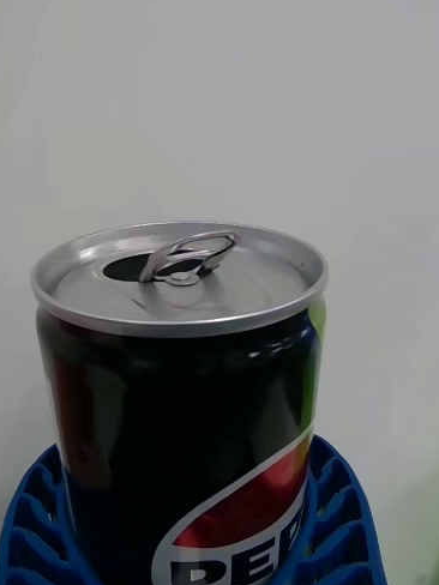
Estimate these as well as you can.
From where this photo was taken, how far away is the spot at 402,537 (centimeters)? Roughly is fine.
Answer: Approximately 42 cm.
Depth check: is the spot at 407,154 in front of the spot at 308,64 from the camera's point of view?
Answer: no
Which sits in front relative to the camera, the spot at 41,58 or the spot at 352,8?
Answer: Going with the spot at 41,58.
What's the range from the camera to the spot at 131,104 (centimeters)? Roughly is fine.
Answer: Roughly 21 cm.
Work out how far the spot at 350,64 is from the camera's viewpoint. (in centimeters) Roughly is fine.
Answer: Roughly 24 cm from the viewpoint.
